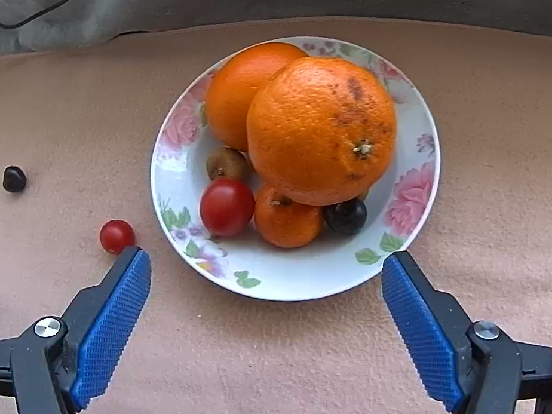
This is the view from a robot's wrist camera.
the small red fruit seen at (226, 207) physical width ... 3.1cm.
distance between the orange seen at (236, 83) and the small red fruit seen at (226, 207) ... 7.1cm.
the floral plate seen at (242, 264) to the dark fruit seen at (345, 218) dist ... 6.2cm.
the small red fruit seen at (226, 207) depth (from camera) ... 20.4cm.
